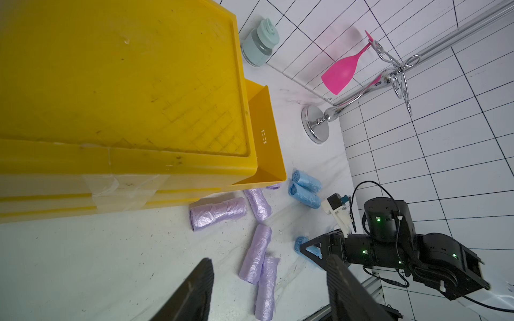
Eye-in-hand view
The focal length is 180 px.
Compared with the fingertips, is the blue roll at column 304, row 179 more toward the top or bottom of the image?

Top

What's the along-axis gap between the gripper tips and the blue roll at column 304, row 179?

Approximately 15.2 in

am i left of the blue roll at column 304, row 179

Yep

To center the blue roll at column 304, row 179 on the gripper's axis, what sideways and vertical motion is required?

Right 4.5 in and down 7.8 in

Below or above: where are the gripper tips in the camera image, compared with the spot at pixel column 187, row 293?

Above

